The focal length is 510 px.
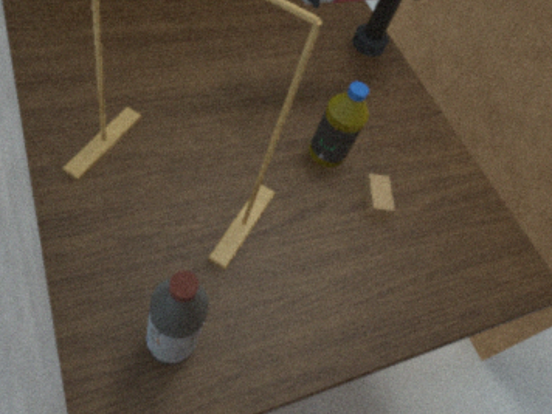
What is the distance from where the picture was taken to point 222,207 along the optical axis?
0.811 meters

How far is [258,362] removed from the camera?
0.700 metres

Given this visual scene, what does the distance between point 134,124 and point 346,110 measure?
13.83 inches

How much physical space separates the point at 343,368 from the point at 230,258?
0.716 feet

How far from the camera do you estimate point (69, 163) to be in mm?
773

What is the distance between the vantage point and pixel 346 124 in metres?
0.808

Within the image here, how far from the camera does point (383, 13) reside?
1.010 metres

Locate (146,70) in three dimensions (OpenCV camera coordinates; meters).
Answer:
(-0.238, -0.250, 0.923)

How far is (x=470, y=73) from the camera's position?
1.346 metres

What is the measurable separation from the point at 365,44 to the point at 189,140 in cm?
45.0

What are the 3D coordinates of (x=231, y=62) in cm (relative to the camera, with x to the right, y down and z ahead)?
(-8.6, -28.1, 98.4)

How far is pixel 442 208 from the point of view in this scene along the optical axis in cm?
91.5

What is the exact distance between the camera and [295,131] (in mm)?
930

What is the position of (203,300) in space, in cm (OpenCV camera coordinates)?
(-8.0, 10.2, 57.3)

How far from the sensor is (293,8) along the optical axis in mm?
470

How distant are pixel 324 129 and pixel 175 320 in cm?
42.5

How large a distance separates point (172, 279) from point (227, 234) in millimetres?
248
